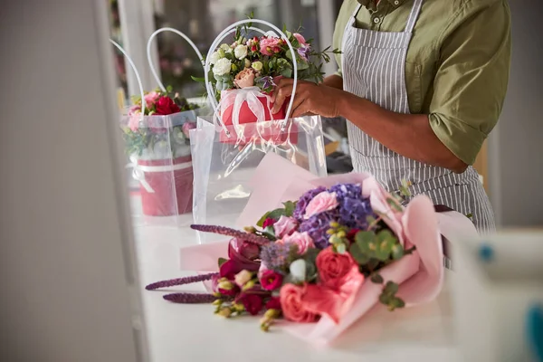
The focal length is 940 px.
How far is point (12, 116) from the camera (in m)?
1.188
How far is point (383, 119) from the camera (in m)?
1.954
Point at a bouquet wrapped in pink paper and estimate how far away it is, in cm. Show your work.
Location: (324, 258)
Opposite edges: (147, 288), (473, 228)
Span in the image = √((473 - 147)² + (288 - 228)²) = 331 px
Actual span ≈ 50.0 cm
Distance = focal length × actual span / span in the image = 940 × 50.0 / 331 = 142.0 cm
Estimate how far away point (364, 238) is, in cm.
138.8
